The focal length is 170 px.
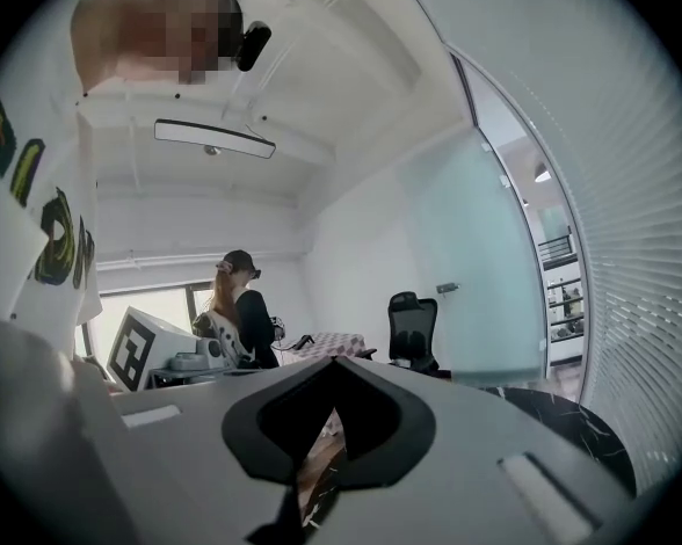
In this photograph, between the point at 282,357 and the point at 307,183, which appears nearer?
the point at 282,357

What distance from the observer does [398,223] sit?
1.849m

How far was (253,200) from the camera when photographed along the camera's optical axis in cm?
281.5

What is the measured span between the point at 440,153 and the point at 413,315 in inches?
63.61

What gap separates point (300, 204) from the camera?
323.0 cm

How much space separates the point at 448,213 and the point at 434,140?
806 mm

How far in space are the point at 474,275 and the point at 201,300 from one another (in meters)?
3.612

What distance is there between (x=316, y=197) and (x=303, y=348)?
7.868 ft

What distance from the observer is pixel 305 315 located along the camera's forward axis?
314.6 cm

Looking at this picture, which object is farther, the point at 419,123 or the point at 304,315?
the point at 304,315

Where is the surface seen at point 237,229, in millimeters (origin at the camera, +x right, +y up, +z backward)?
(-1668, 701, -2526)

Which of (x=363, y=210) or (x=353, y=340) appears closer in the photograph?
(x=353, y=340)

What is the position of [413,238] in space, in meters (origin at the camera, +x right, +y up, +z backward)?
(0.758, 0.358, -1.741)

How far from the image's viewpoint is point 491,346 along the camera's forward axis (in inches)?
48.90

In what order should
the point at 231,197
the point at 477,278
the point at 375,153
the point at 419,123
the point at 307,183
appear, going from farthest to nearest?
the point at 307,183, the point at 231,197, the point at 375,153, the point at 419,123, the point at 477,278

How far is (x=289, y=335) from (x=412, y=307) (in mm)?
2223

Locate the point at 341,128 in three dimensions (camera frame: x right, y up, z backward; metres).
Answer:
(0.016, 2.138, -2.157)

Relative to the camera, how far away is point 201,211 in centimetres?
219.6

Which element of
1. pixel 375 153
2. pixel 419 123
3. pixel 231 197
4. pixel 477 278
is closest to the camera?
pixel 477 278

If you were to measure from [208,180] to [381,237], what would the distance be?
2.808m

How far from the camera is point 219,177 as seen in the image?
7.413 ft

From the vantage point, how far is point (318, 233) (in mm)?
2880

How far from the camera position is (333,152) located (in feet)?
8.293
